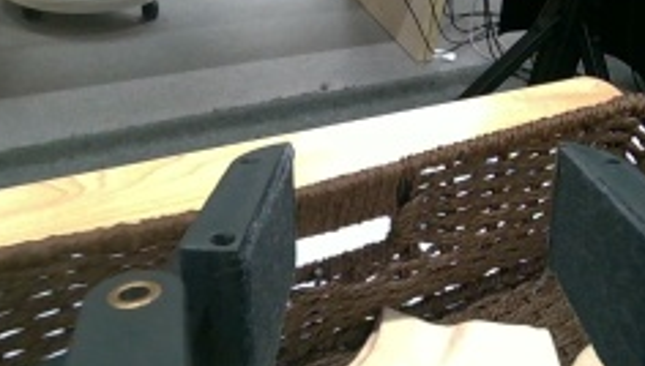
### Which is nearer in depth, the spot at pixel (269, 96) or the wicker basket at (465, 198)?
The wicker basket at (465, 198)

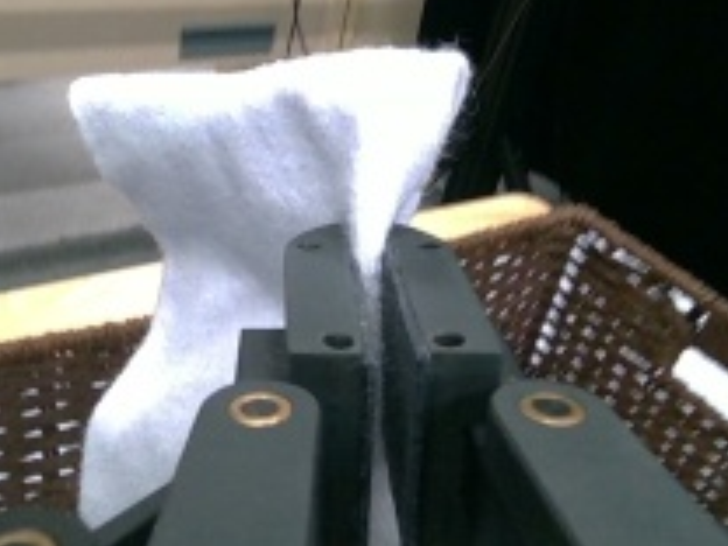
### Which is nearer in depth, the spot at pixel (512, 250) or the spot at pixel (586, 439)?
The spot at pixel (586, 439)

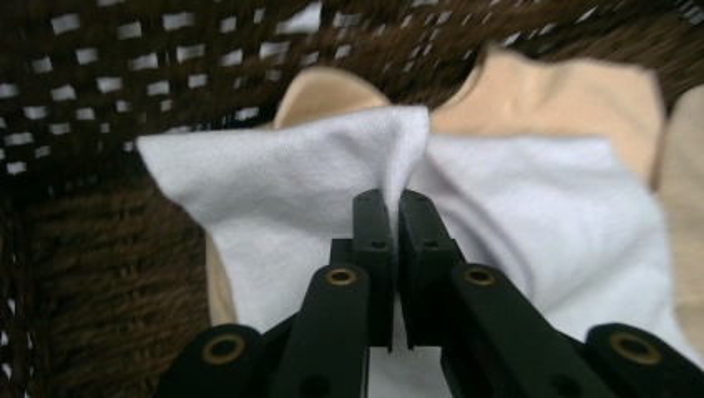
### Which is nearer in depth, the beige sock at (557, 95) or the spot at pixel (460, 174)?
The spot at pixel (460, 174)

